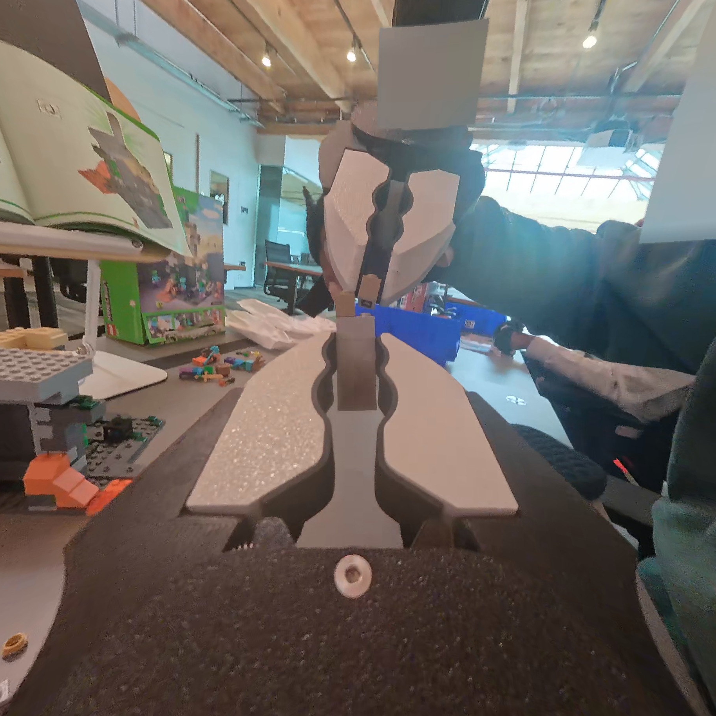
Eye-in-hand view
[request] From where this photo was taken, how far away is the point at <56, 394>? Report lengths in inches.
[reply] The camera is 8.0 in from the point at <56, 394>.
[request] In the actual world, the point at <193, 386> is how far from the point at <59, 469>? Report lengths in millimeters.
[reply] Close to 221 mm.
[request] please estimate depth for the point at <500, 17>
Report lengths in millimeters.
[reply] That's 3126 mm.
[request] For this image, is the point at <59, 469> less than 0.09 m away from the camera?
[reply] no
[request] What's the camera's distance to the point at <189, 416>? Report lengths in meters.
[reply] It's 0.352 m away.
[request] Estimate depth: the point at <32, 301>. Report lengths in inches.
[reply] Approximately 110.7 in.
